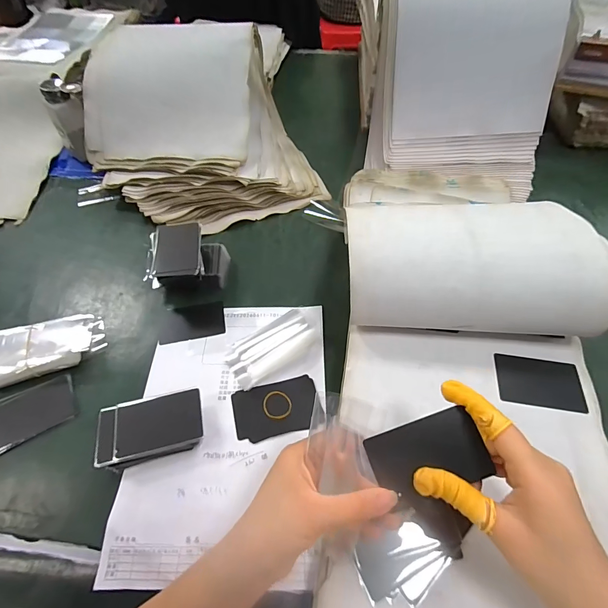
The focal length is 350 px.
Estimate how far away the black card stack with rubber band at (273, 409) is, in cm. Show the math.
Endpoints: (234, 420), (314, 400)
Physical size ≈ 9.4 cm
Size in pixels = √((314 − 234)² + (420 − 400)²) = 82 px
Depth = focal length × physical size ÷ size in pixels = 350 × 9.4 ÷ 82 = 40.1 cm
